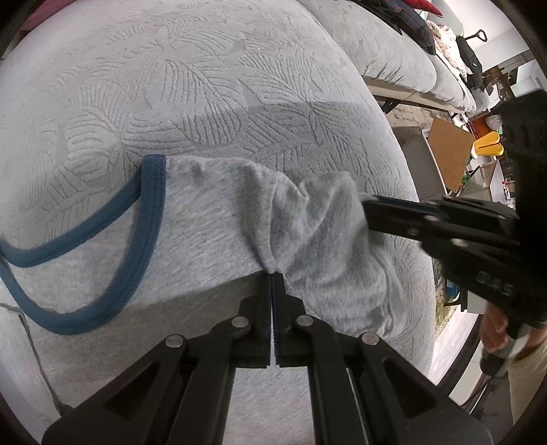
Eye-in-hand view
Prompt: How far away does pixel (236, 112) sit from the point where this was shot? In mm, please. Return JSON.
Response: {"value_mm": 148}

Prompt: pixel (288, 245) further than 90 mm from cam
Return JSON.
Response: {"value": true}

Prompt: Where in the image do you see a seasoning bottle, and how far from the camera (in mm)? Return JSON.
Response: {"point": null, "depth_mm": null}

